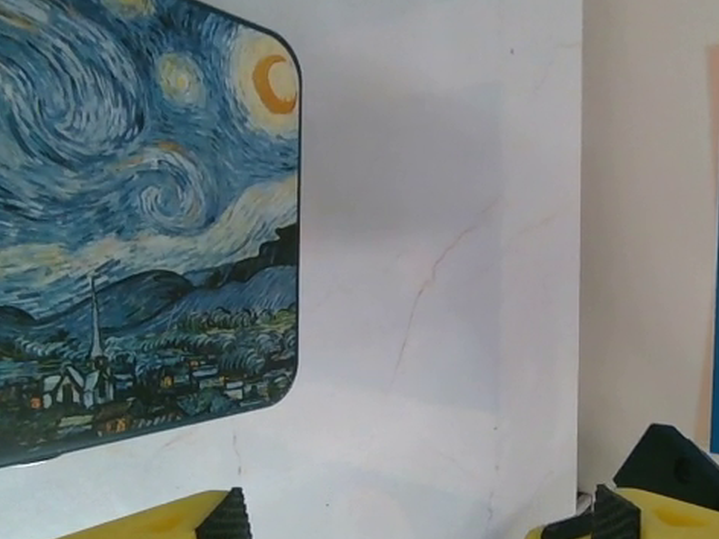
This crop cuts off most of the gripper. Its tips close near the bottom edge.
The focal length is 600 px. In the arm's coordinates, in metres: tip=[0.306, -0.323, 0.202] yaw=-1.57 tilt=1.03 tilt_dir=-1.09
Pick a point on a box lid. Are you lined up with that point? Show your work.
Box lid: at (90, 206)
Going straight down, the gripper lands at: (77, 425)
Gap right in the picture ≈ 0.005 m
Gap up in the picture ≈ 0.057 m
Picture right, in the arm's axes = (cos(yaw), sin(yaw)) = (cos(-1.57), sin(-1.57)) = (0.001, -1.000)
Picture up, in the arm's axes = (-sin(yaw), cos(yaw)) = (1.000, 0.001)
Move = gap right · picture right + gap up · picture up = 0.005 · (0.001, -1.000) + 0.057 · (1.000, 0.001) = (0.057, -0.005) m
Goal = tip + move = (0.306, -0.323) + (0.057, -0.005) = (0.363, -0.328) m
Length of the move = √(0.057² + (-0.005)²) = 0.057 m
Lined up (within 0.02 m)? 0.057 ≥ 0.02, so no
